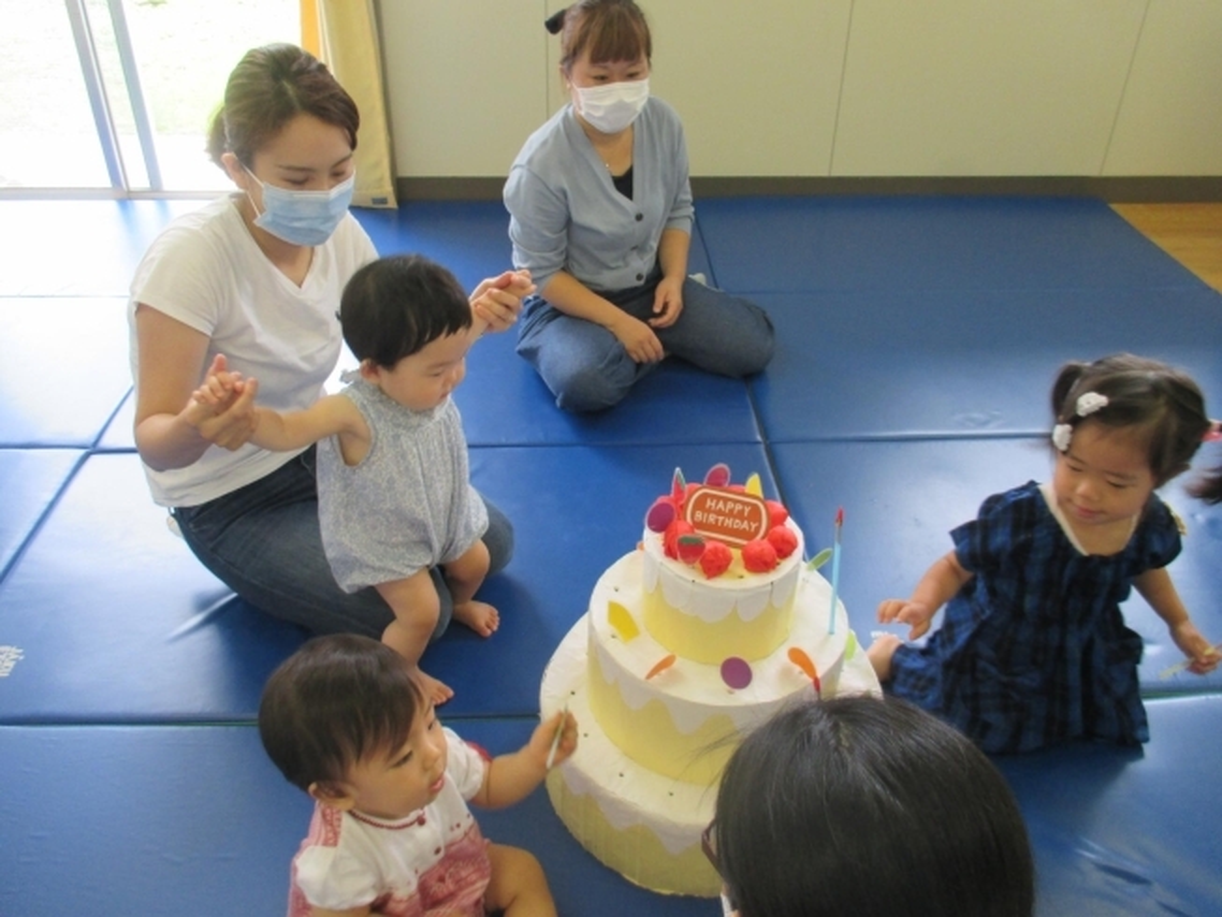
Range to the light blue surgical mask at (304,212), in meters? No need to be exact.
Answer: approx. 1.86 meters
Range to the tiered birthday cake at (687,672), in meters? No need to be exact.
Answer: approx. 1.66 meters
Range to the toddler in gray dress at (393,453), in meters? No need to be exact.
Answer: approx. 1.81 meters
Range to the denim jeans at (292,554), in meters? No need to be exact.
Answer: approx. 1.98 meters
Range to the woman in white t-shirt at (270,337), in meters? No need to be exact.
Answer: approx. 1.97 meters
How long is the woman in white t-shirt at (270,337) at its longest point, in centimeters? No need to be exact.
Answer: approx. 83 centimeters
